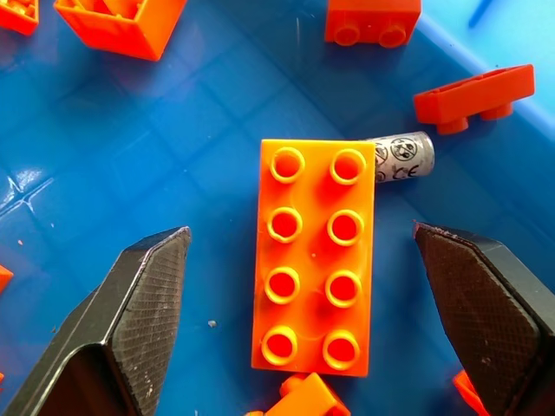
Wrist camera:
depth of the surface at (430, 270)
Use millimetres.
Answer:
90 millimetres.
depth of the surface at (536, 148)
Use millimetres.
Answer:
108 millimetres.
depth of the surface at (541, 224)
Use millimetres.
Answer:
103 millimetres.
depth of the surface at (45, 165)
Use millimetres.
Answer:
123 millimetres.
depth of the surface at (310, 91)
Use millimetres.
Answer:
122 millimetres.
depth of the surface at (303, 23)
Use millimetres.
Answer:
131 millimetres.
